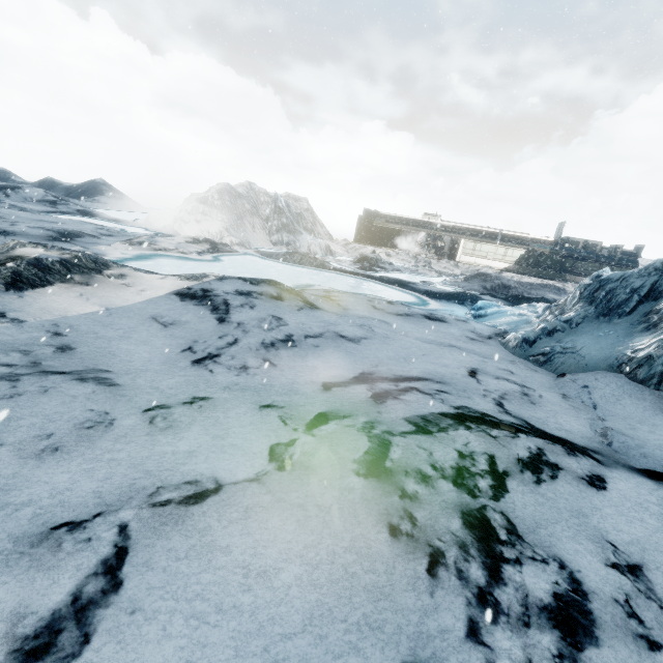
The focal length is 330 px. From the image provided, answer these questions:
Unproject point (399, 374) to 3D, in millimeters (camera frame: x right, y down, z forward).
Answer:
(1614, 1023, 7887)

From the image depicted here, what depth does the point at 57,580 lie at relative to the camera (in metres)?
2.64

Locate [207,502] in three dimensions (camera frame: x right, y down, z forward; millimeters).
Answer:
(-1345, 1863, 3602)

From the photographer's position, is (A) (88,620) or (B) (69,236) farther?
(B) (69,236)

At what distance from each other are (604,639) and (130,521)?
437 centimetres

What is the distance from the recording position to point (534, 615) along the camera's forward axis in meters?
2.88

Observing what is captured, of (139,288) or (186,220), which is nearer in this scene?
(139,288)

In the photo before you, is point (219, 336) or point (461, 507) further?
point (219, 336)

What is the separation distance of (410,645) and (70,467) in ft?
12.7

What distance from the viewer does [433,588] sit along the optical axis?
9.93 feet

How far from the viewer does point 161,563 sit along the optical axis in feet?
9.70

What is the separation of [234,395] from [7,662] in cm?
381

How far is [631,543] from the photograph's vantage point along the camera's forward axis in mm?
3795

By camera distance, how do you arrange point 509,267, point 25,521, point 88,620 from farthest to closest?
point 509,267 → point 25,521 → point 88,620

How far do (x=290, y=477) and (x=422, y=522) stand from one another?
1603 millimetres

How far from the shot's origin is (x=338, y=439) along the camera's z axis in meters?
4.84

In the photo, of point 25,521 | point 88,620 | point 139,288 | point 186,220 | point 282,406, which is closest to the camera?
point 88,620

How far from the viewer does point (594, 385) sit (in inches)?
336

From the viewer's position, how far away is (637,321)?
9.91m

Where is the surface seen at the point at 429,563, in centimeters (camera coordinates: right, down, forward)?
(96, 226, 324)

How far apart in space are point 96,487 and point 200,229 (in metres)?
28.2

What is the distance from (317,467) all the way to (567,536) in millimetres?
2913

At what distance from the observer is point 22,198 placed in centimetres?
3500
